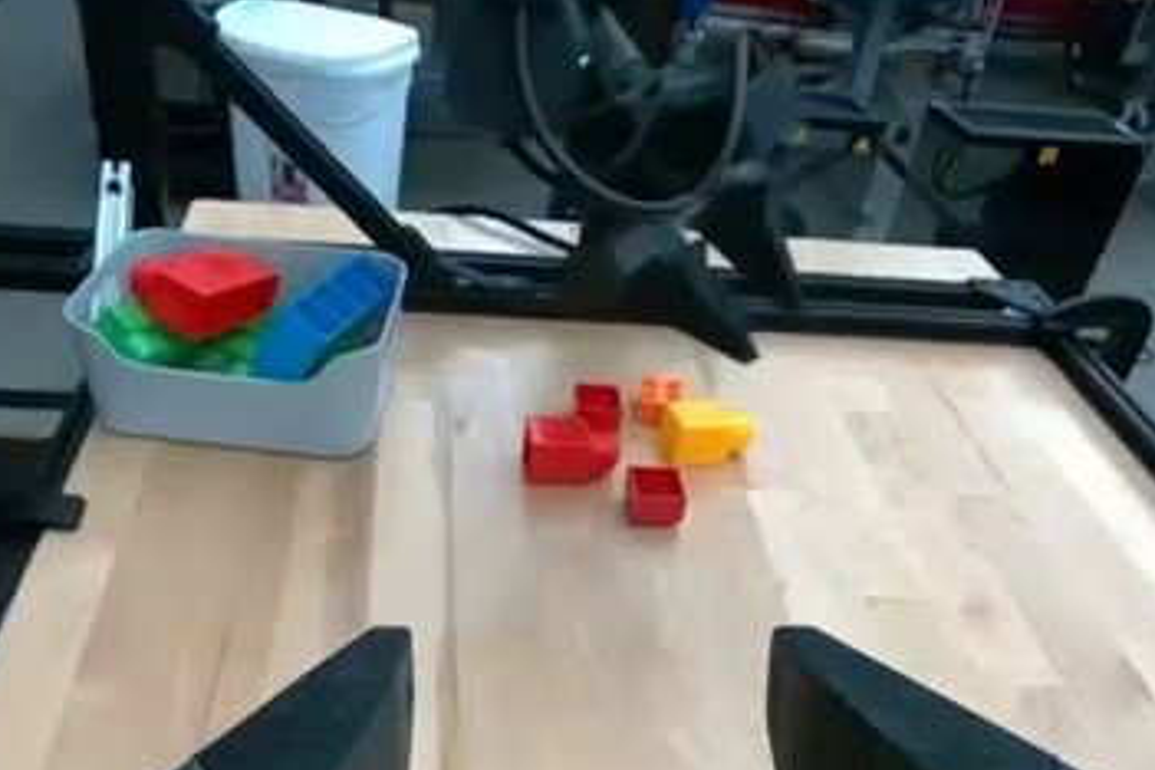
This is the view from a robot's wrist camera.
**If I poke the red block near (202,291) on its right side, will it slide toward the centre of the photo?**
no

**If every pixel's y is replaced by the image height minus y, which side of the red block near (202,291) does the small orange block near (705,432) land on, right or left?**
right

